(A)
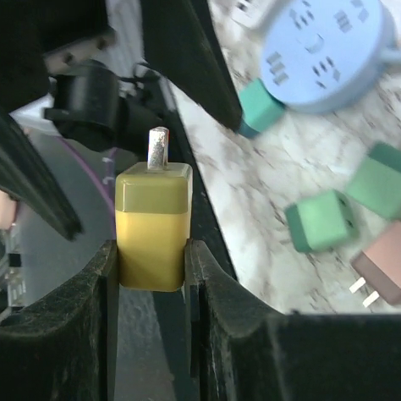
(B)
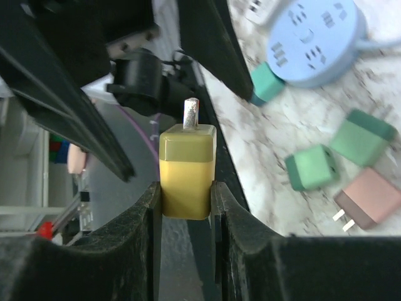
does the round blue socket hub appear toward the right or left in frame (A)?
right
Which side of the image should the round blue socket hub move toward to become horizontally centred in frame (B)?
left
